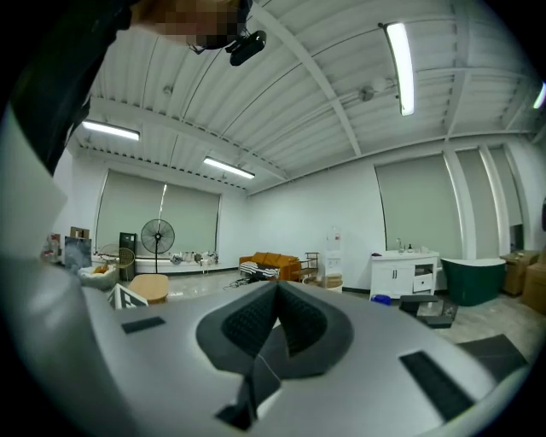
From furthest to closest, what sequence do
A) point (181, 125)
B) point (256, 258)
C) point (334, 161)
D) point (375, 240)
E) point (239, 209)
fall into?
point (239, 209), point (256, 258), point (334, 161), point (375, 240), point (181, 125)

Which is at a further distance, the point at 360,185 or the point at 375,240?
the point at 360,185

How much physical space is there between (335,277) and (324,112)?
2.595 m

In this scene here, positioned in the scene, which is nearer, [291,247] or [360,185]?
[360,185]

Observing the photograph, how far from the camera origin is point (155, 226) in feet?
8.459

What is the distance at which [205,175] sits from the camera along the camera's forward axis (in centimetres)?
361.1

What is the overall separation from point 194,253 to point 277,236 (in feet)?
8.274

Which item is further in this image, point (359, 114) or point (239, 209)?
point (239, 209)

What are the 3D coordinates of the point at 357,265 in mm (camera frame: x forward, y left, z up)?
(2245, -1654, -975)

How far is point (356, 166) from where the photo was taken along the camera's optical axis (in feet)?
8.201

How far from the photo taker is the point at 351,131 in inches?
67.42

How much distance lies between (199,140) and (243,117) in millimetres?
885

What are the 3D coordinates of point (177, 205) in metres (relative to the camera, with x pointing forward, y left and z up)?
(3.294, 2.917, 0.340)

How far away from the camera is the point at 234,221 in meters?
4.520

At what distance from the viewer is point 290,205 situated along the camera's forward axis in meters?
3.626

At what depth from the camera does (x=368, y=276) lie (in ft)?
6.760

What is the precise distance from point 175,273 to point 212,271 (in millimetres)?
1123

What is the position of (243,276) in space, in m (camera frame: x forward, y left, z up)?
(3.603, 0.964, -1.788)

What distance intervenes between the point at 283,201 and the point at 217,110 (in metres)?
2.794

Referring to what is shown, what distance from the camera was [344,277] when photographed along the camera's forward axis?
238.7 centimetres

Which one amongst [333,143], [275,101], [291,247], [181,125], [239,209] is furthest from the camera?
[239,209]

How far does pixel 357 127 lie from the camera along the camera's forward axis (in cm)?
178.8

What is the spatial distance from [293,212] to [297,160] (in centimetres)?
135.2
